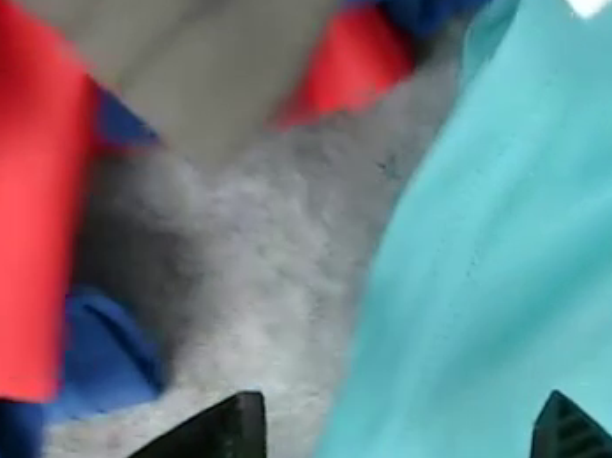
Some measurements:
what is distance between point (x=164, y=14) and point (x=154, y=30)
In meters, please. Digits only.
0.002

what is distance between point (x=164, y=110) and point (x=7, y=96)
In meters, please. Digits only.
0.022

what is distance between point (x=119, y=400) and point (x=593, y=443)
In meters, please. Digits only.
0.091

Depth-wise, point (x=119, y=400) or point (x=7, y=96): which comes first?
point (x=7, y=96)

